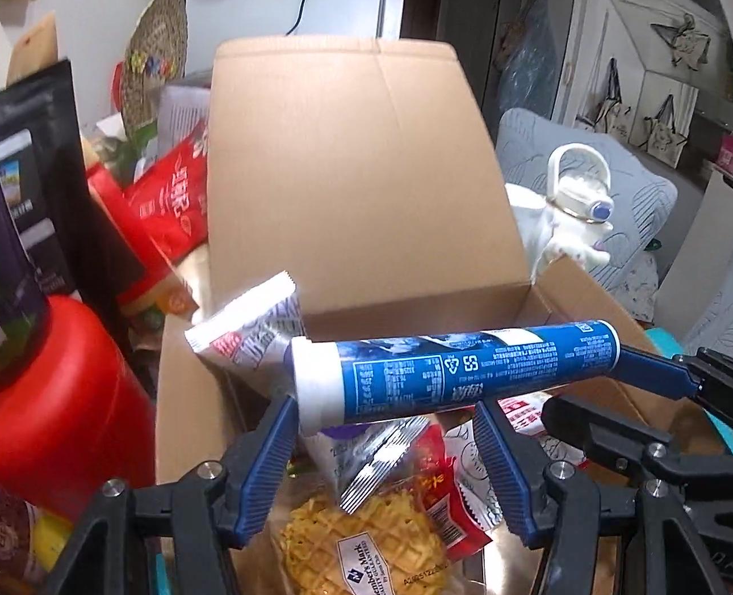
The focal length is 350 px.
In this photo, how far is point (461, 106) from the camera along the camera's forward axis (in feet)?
0.878

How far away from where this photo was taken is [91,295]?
167 millimetres

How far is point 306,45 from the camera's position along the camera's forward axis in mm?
246

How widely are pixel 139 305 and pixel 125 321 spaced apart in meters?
0.021

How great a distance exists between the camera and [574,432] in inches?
4.05

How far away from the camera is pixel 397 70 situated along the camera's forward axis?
0.261 meters

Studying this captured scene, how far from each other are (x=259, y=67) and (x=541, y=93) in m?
1.896

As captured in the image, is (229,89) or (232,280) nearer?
(232,280)

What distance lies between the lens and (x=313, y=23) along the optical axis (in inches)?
23.60

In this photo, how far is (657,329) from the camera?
1.109ft

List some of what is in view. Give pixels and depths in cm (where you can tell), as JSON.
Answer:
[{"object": "open cardboard box", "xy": [361, 165], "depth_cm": 23.1}, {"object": "red container", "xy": [54, 409]}]

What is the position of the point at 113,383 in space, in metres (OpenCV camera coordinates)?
(-0.109, 0.035, 0.117)

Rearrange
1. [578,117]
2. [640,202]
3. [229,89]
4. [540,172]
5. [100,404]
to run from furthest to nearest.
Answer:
1. [578,117]
2. [540,172]
3. [640,202]
4. [229,89]
5. [100,404]

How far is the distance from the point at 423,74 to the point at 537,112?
5.802ft

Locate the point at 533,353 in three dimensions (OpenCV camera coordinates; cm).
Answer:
(6.2, 2.0, 11.7)

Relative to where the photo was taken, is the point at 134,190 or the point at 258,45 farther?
the point at 134,190

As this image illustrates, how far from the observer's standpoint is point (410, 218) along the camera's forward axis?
23.3cm

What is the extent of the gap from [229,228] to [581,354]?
202 mm
